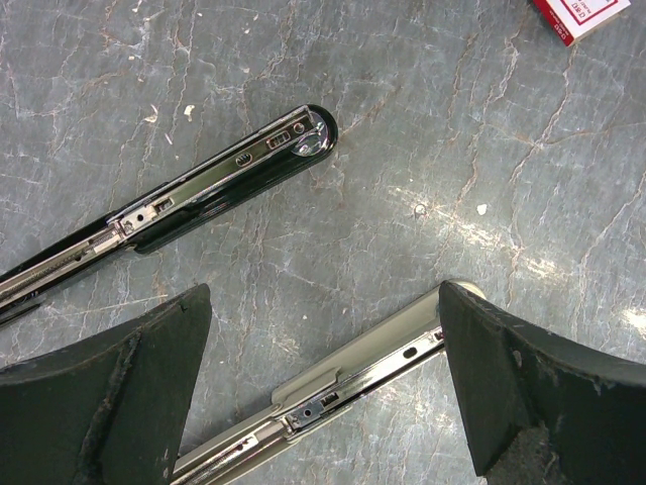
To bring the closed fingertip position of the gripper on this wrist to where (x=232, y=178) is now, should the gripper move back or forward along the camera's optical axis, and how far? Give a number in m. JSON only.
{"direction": "forward", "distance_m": 0.088}

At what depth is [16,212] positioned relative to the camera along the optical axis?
0.261m

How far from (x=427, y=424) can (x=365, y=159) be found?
7.14 inches

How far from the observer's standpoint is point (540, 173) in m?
0.260

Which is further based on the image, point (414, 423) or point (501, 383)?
point (414, 423)

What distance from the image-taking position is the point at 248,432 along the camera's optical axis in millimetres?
241

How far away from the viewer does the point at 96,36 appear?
0.849 ft

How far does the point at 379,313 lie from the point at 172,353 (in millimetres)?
169

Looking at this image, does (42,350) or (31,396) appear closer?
(31,396)

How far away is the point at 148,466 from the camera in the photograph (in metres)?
0.099

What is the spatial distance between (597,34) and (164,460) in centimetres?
33.3

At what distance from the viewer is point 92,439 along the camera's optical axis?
7.6 cm

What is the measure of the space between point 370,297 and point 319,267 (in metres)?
0.039

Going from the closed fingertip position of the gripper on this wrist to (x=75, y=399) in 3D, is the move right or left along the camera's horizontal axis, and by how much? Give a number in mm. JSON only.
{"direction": "left", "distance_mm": 43}

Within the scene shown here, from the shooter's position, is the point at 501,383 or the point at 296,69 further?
the point at 296,69

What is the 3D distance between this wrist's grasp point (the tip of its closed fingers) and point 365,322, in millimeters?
121

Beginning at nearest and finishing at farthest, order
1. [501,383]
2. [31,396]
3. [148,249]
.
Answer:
[31,396] < [501,383] < [148,249]

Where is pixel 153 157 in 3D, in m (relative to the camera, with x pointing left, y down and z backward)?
(0.116, -0.057, -0.260)

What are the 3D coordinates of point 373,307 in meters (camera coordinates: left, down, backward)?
(-0.029, 0.042, -0.262)

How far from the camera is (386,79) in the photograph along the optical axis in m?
0.259

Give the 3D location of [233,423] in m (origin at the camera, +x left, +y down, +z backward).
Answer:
(0.064, 0.120, -0.263)

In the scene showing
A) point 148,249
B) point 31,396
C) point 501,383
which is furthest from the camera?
point 148,249

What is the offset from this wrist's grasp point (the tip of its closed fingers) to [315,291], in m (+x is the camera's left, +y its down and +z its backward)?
(0.007, 0.012, -0.112)

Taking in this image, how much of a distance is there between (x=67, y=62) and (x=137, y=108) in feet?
0.184

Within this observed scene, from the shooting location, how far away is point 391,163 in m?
0.260

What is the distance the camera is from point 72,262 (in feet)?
0.791

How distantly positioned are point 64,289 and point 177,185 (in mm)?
110
